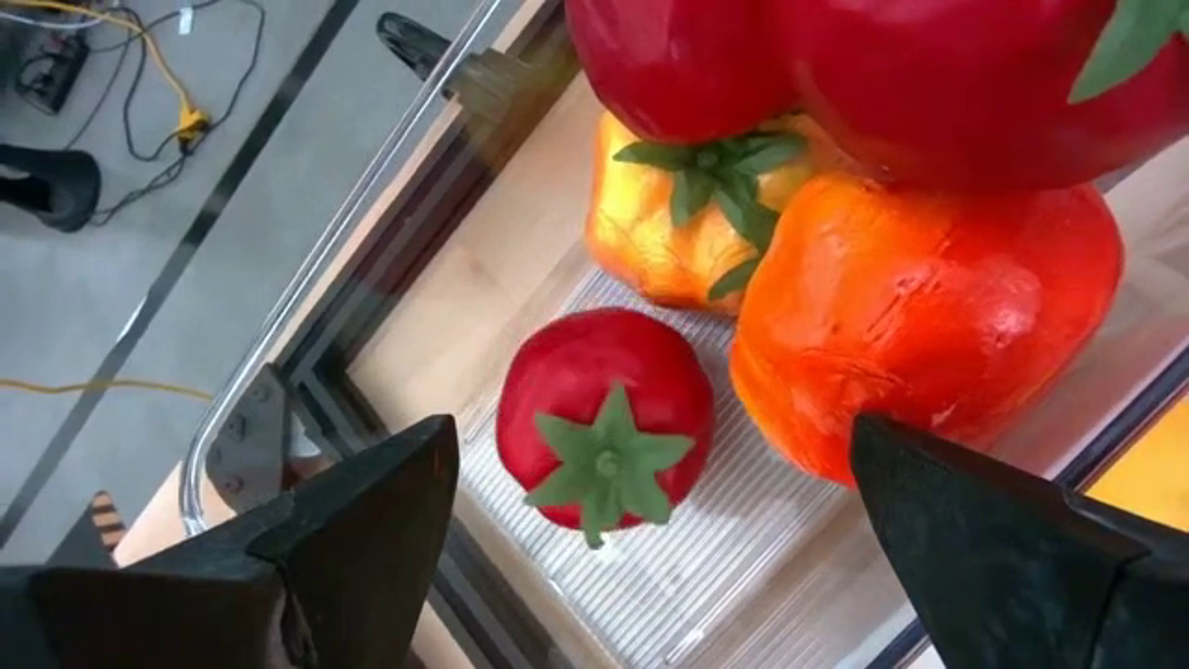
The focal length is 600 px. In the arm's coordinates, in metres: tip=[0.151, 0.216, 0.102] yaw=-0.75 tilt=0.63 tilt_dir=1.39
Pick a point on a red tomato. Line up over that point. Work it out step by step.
Red tomato: at (935, 77)
Spot straight below the gripper: (746, 445)
Offset right in the image ≈ 0.046 m
Offset up in the image ≈ 0.046 m
Image right, in the arm's axes = (cos(yaw), sin(yaw)) = (cos(-0.75), sin(-0.75)) = (0.732, -0.682)
Image up, in the arm's axes = (-sin(yaw), cos(yaw)) = (0.682, 0.732)
Move = offset right × image right + offset up × image up = 0.046 × (0.732, -0.682) + 0.046 × (0.682, 0.732) = (0.065, 0.002) m
Target = tip + move = (0.151, 0.216) + (0.065, 0.002) = (0.216, 0.218) m
Distance to move = √(0.065² + 0.002²) = 0.065 m
Already lined up (within 0.02 m)? 0.065 ≥ 0.02, so no
